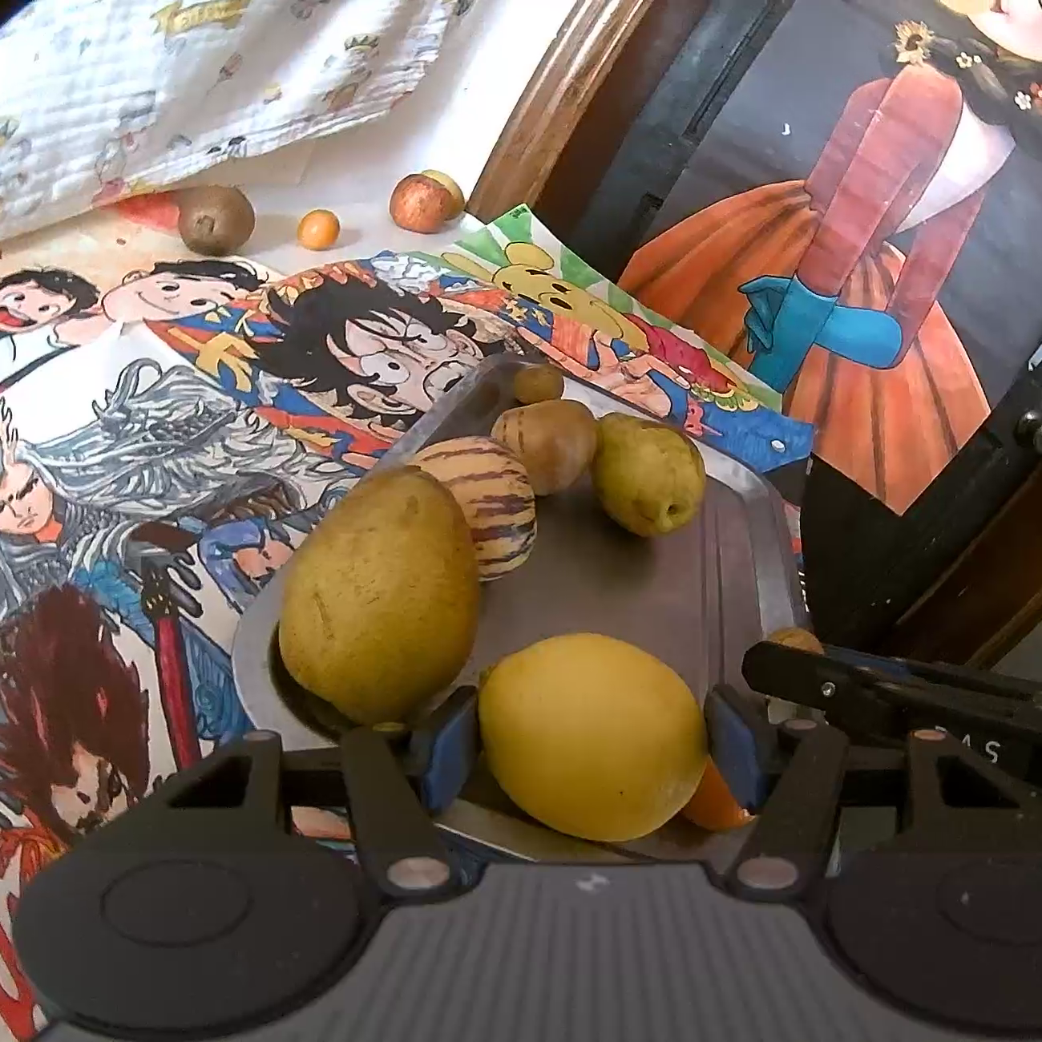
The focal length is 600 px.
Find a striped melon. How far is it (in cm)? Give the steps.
Pixel: (483, 475)
Endpoints: (452, 439), (525, 560)
Span in pixels = sqrt((525 - 452)^2 + (560 - 439)^2) = 141 px
Actual span: about 4.7 cm
Depth = focal length * actual span / span in pixels = 600 * 4.7 / 141 = 20.0 cm
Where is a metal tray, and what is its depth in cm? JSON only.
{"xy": [692, 595], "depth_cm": 27.3}
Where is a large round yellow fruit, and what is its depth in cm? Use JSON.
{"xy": [595, 740], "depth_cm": 12.8}
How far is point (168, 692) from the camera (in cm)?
12.0
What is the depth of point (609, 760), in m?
0.127
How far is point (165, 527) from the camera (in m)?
0.155
